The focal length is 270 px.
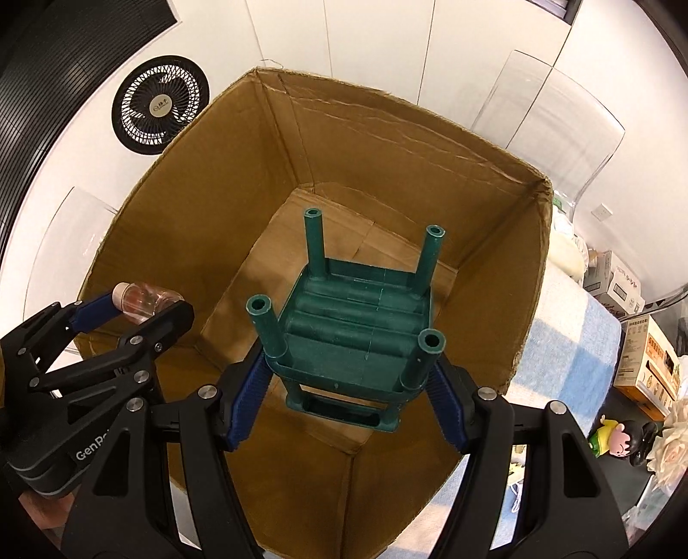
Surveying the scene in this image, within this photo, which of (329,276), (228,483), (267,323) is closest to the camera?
(228,483)

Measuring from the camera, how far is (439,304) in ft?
1.02

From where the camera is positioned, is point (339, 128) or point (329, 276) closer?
point (329, 276)

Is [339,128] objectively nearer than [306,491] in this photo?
No

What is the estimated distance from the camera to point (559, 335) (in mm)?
295

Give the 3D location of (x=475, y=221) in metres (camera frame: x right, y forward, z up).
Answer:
(0.124, 0.228, 0.049)

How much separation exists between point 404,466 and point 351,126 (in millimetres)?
271

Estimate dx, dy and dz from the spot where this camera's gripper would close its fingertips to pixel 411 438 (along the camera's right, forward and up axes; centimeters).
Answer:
(4.6, 2.7, -8.1)

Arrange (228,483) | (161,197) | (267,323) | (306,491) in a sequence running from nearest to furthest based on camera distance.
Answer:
1. (228,483)
2. (267,323)
3. (306,491)
4. (161,197)

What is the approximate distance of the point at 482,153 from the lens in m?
0.16

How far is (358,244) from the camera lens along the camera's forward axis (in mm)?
340

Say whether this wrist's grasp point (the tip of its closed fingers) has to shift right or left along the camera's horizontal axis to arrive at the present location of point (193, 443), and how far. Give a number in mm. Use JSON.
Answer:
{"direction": "left", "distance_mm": 42}

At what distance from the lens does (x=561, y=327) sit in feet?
0.98

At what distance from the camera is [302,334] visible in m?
0.11

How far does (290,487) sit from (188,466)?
0.531 ft

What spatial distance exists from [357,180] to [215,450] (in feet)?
0.96

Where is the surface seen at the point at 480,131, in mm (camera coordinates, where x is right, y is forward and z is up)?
(536, 846, 560)

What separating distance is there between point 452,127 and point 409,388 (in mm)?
164

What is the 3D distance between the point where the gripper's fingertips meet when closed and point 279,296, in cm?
21.8

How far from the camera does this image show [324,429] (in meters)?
0.28

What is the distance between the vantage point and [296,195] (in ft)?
1.21

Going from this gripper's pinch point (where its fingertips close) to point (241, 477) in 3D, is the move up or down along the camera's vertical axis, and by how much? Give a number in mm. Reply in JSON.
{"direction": "down", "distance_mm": 109}

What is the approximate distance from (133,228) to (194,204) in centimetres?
6.8

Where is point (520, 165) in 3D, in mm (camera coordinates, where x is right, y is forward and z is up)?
(119, 139, 72)

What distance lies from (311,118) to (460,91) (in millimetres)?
879

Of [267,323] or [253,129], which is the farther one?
[253,129]

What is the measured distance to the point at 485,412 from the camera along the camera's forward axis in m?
0.07
